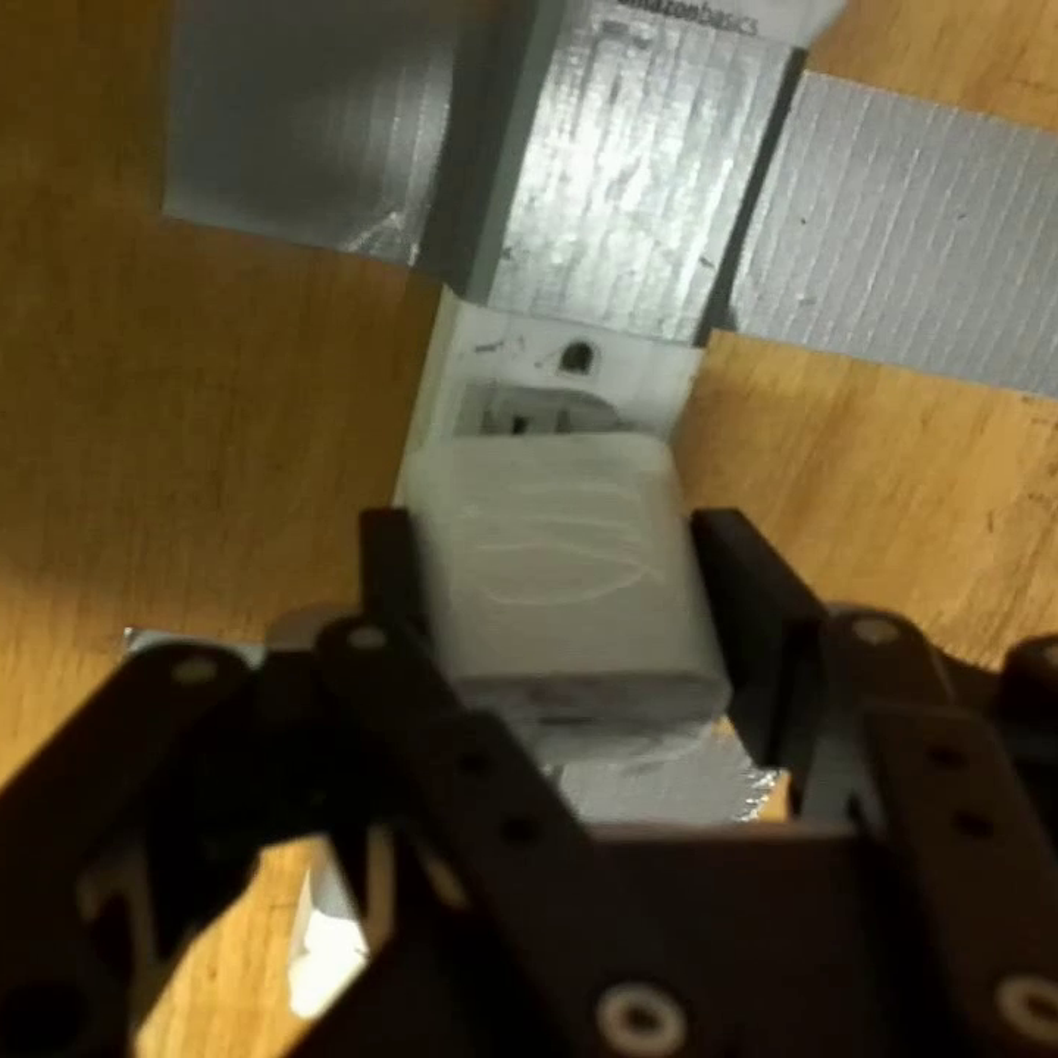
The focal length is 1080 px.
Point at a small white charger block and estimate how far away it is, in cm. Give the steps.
Location: (562, 578)
Endpoints: (534, 436), (601, 760)
Apparent size = √((601 - 534)² + (760 - 436)²) = 331 px
Physical size ≈ 5.1 cm
Depth = focal length · physical size / apparent size = 1080 · 5.1 / 331 = 16.6 cm
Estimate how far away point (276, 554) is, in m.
0.223
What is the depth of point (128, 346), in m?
0.204
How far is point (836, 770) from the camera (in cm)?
10.7
